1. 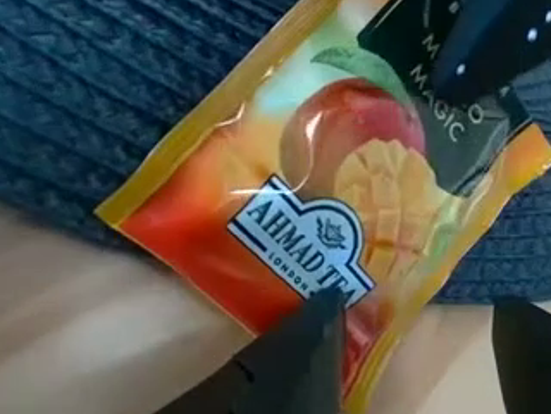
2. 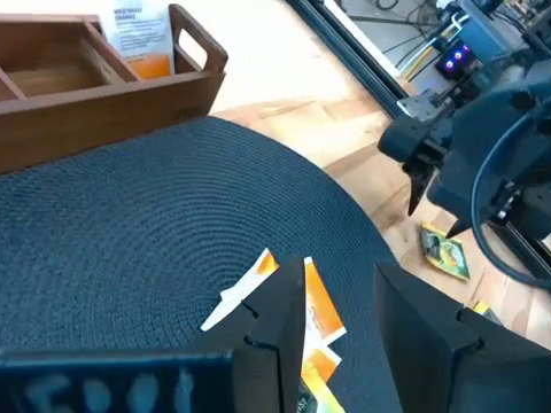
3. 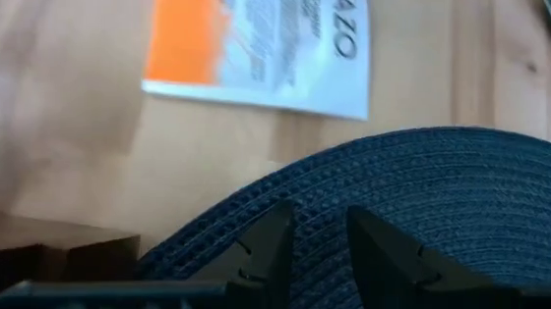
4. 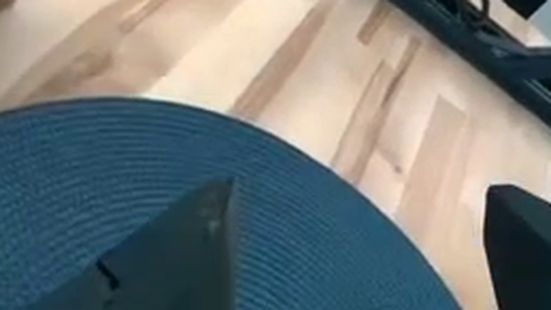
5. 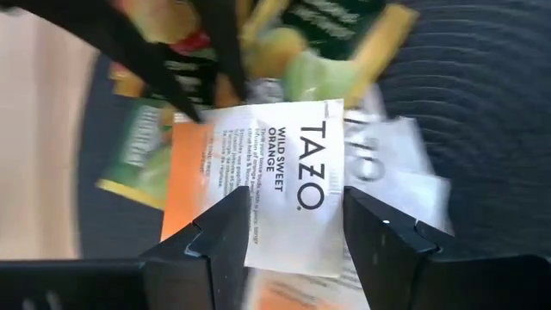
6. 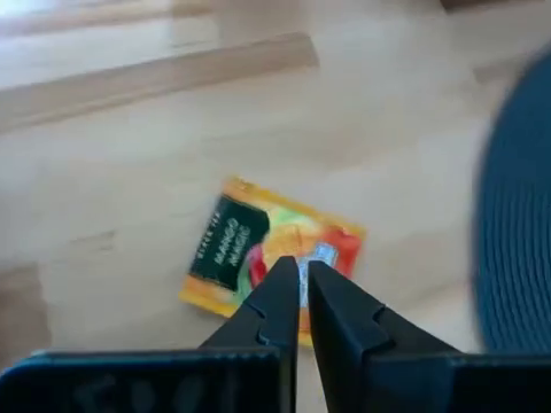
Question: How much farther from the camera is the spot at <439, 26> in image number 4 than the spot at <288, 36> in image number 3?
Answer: 53.0 centimetres.

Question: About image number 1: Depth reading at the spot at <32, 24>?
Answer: Around 8.7 centimetres.

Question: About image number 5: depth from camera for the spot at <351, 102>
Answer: Around 11.1 centimetres.

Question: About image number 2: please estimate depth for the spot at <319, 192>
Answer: Around 38.2 centimetres.

